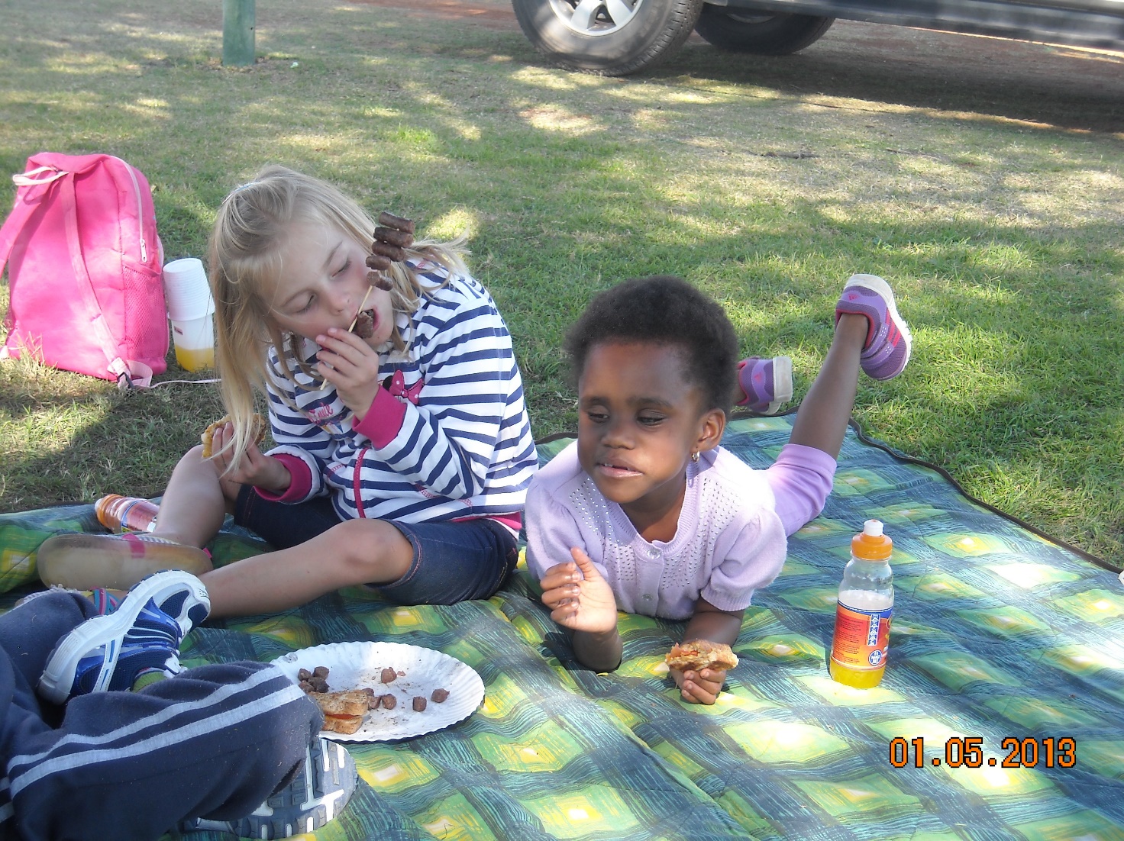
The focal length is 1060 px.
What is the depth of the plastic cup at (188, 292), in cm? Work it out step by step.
Edges: (182, 258), (192, 319)
Real size: about 23.8 cm
Apparent size = sqrt((192 - 182)^2 + (319 - 258)^2) = 62 px
Depth = focal length * real size / apparent size = 1060 * 23.8 / 62 = 406.9 cm
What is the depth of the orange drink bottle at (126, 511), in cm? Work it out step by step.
Edges: (94, 508), (156, 518)
Real size: about 17.5 cm
Apparent size = sqrt((156 - 94)^2 + (518 - 508)^2) = 63 px
Depth = focal length * real size / apparent size = 1060 * 17.5 / 63 = 294.4 cm
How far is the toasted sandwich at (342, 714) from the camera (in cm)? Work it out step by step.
Edges: (308, 694), (367, 694)
Real size: about 11.9 cm
Apparent size = 367 - 308 = 59 px
Depth = focal length * real size / apparent size = 1060 * 11.9 / 59 = 213.8 cm
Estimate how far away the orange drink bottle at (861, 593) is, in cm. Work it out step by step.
Edges: (875, 519), (855, 687)
Real size: about 36.9 cm
Apparent size = sqrt((875 - 855)^2 + (687 - 519)^2) = 169 px
Depth = focal length * real size / apparent size = 1060 * 36.9 / 169 = 231.4 cm
